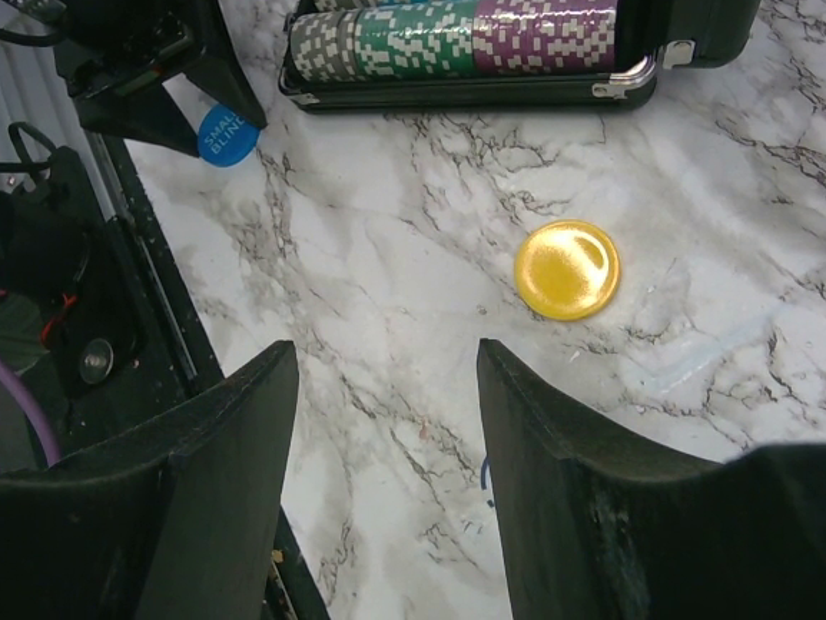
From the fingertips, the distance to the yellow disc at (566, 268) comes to fifteen centimetres.
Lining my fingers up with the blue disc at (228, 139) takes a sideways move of eleven centimetres to the left.
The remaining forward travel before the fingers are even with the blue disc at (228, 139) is twenty-four centimetres.
